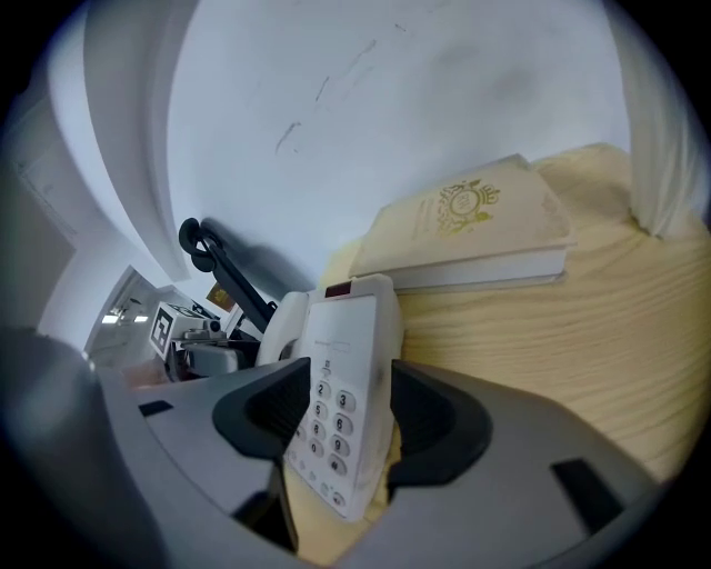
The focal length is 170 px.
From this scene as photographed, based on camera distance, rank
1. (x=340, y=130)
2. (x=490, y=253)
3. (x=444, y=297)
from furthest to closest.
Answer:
(x=340, y=130)
(x=444, y=297)
(x=490, y=253)

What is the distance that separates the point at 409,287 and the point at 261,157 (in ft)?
1.230

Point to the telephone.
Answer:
[344,389]

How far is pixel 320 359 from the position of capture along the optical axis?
14.6 centimetres

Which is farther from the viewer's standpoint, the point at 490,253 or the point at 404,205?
the point at 404,205

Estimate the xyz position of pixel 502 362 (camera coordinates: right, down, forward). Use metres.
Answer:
(0.117, 0.065, 0.099)

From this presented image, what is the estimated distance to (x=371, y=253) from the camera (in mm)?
212

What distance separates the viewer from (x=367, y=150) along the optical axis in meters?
0.227

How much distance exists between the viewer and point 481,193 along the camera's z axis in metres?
0.136

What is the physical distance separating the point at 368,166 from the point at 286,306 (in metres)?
0.251

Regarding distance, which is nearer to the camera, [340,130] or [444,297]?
[444,297]

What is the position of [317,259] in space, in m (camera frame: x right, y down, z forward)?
(-0.116, -0.066, 0.511)

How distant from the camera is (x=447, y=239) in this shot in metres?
0.140

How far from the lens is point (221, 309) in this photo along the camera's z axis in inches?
42.42

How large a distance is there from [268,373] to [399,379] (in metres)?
0.066

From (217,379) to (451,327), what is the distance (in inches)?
6.80

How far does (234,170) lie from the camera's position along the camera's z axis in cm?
31.0

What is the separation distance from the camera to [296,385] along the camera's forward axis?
77 mm
